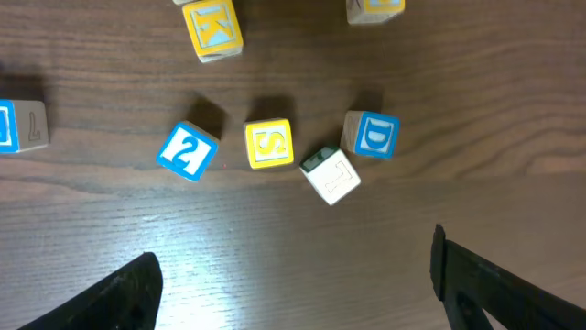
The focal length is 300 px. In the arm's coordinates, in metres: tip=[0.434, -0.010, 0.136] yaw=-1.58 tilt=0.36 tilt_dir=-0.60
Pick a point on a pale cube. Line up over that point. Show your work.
Pale cube: at (331, 176)
Where the gripper would land: (253, 184)
Error right in the picture: about 0.054 m
Error up in the picture: about 0.010 m
Picture right, in the arm's axes = (cos(yaw), sin(yaw)) = (cos(-1.58), sin(-1.58)) = (-0.009, -1.000)
Picture up, in the arm's axes = (-sin(yaw), cos(yaw)) = (1.000, -0.009)
Move = error right * picture right + error up * picture up = 0.054 * (-0.009, -1.000) + 0.010 * (1.000, -0.009) = (0.010, -0.054) m
New position = tip + move = (0.434, -0.010) + (0.010, -0.054) = (0.444, -0.064) m
Length of the move = sqrt(0.010^2 + (-0.054)^2) = 0.055 m
Lined up to begin with (within 0.02 m)? 0.055 >= 0.02, so no
